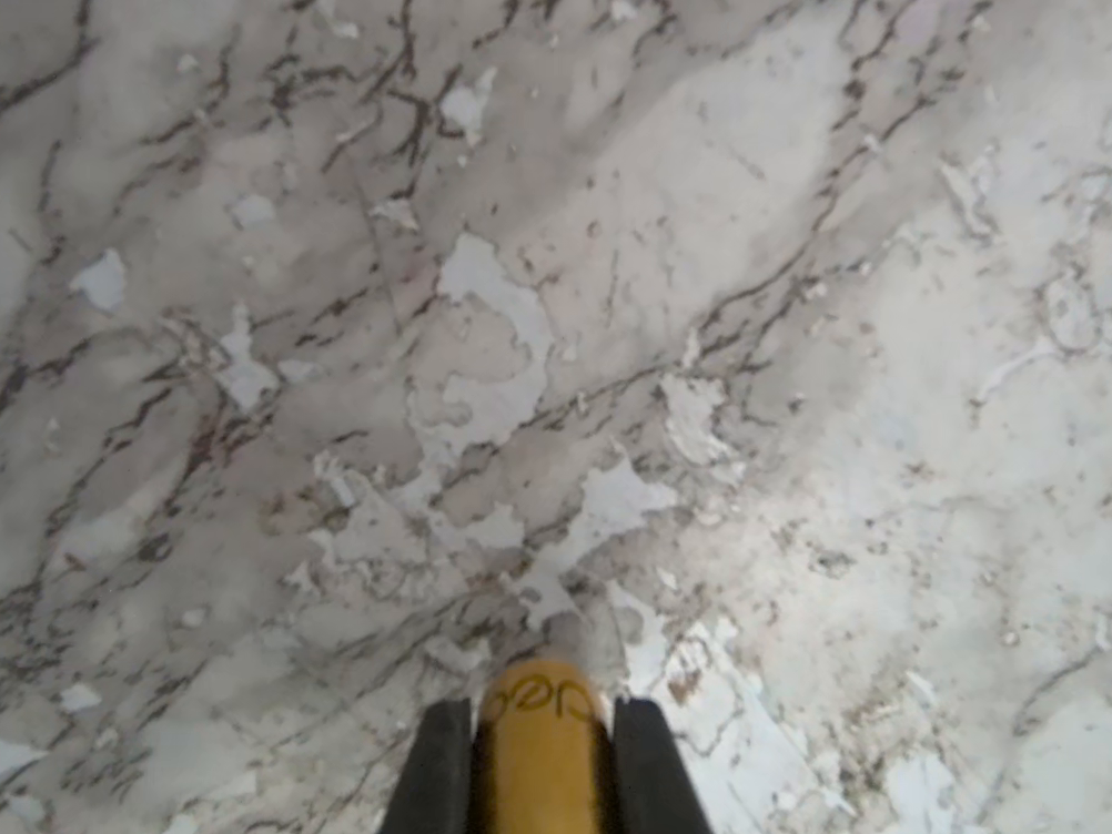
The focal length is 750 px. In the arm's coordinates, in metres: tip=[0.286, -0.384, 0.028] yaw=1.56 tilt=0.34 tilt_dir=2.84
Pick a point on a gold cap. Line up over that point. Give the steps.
Gold cap: at (539, 784)
Going straight down, the gripper lands at: (526, 732)
Error right in the image ≈ 0.000 m
Error up in the image ≈ 0.006 m, ignoring height (the point only appears below the landing spot because of the viewpoint)
Image right, in the arm's axes = (cos(yaw), sin(yaw)) = (cos(1.56), sin(1.56)) = (0.011, 1.000)
Image up, in the arm's axes = (-sin(yaw), cos(yaw)) = (-1.000, 0.011)
Move = error right · image right + error up · image up = 0.000 · (0.011, 1.000) + 0.006 · (-1.000, 0.011) = (-0.006, 0.000) m
New position = tip + move = (0.286, -0.384) + (-0.006, 0.000) = (0.280, -0.384) m
Length of the move = √((-0.006)² + 0.000²) = 0.006 m
Lined up before moving (within 0.02 m)? 0.006 < 0.02, so yes
